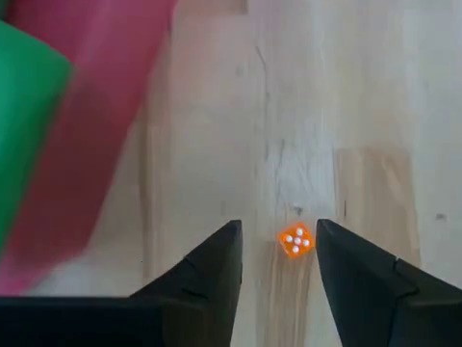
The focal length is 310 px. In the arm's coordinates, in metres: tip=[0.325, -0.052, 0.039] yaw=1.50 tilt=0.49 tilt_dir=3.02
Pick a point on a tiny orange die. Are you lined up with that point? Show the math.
Tiny orange die: pixel (295, 239)
Going straight down, the gripper lands at: (269, 227)
Offset right in the image ≈ 0.013 m
Offset up in the image ≈ -0.006 m
Image right, in the arm's axes = (cos(yaw), sin(yaw)) = (cos(1.50), sin(1.50)) = (0.071, 0.997)
Image up, in the arm's axes = (-sin(yaw), cos(yaw)) = (-0.997, 0.071)
Move = offset right · image right + offset up · image up = 0.013 · (0.071, 0.997) + (-0.006) · (-0.997, 0.071) = (0.007, 0.013) m
Goal = tip + move = (0.325, -0.052) + (0.007, 0.013) = (0.332, -0.039) m
Distance to move = √(0.007² + 0.013²) = 0.015 m
Lined up (within 0.02 m)? 0.015 < 0.02, so yes
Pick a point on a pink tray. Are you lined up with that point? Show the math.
Pink tray: pixel (106, 33)
Going straight down, the gripper lands at: (269, 227)
Offset right in the image ≈ -0.090 m
Offset up in the image ≈ 0.106 m
Image right, in the arm's axes = (cos(yaw), sin(yaw)) = (cos(1.50), sin(1.50)) = (0.071, 0.997)
Image up, in the arm's axes = (-sin(yaw), cos(yaw)) = (-0.997, 0.071)
Move = offset right · image right + offset up · image up = -0.090 · (0.071, 0.997) + 0.106 · (-0.997, 0.071) = (-0.112, -0.082) m
Goal = tip + move = (0.325, -0.052) + (-0.112, -0.082) = (0.213, -0.134) m
Distance to move = √((-0.112)² + (-0.082)²) = 0.139 m
Lined up (within 0.02 m)? 0.139 ≥ 0.02, so no
